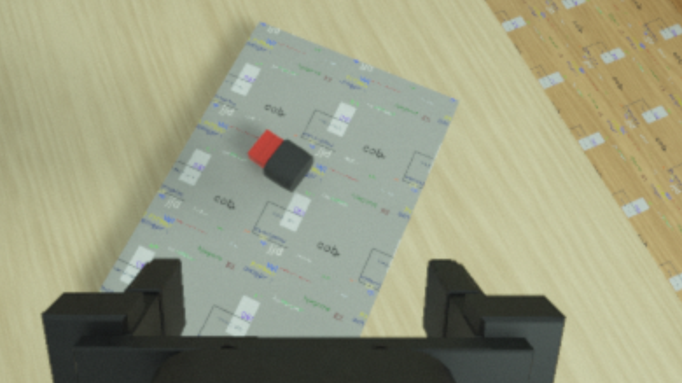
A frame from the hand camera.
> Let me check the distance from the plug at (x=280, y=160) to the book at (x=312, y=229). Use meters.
0.041 m
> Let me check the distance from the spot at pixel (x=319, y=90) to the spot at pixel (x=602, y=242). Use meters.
0.184 m
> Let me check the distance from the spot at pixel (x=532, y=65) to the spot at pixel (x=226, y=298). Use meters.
1.429 m
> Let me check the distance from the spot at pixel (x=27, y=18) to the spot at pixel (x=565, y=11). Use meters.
1.567 m
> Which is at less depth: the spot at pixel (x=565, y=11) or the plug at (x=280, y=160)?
The plug at (x=280, y=160)
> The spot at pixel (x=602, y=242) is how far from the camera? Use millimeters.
289 mm
